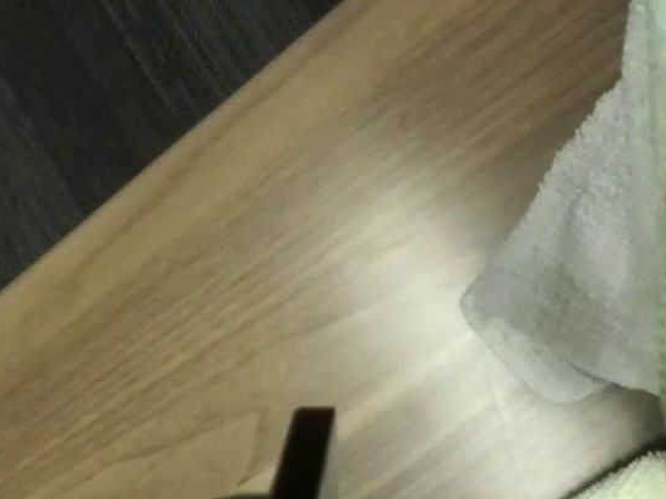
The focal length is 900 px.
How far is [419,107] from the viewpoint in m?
0.28

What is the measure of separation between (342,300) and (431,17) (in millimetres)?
91

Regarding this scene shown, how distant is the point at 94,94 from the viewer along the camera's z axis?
115.1 cm

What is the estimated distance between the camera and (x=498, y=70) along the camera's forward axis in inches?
10.61

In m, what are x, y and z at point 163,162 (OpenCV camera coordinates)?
(-0.056, -0.029, 0.311)

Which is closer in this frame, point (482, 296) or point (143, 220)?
point (482, 296)

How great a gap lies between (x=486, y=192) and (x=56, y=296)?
15.8 cm

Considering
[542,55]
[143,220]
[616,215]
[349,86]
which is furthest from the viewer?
[143,220]

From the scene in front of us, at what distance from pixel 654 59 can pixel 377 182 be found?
4.93 inches

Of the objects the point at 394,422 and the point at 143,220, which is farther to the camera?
the point at 143,220

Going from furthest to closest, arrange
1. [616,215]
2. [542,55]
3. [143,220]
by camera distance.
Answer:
[143,220]
[542,55]
[616,215]

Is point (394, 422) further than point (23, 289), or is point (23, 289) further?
point (23, 289)

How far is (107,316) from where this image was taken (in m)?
0.32

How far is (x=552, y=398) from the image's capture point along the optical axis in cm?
25.6

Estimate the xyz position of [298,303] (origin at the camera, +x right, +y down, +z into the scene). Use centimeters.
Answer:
(-1.1, 1.8, 29.2)

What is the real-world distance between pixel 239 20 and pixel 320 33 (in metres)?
0.82

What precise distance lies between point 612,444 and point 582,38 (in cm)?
11.9

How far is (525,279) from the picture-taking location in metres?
0.24

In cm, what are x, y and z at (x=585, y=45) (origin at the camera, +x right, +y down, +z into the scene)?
(7.4, -5.9, 26.0)

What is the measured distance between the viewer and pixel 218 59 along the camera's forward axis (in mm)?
1092

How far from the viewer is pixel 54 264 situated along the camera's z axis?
0.33 meters

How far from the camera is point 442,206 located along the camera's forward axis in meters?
0.28

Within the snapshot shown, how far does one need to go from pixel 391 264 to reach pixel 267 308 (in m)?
0.04
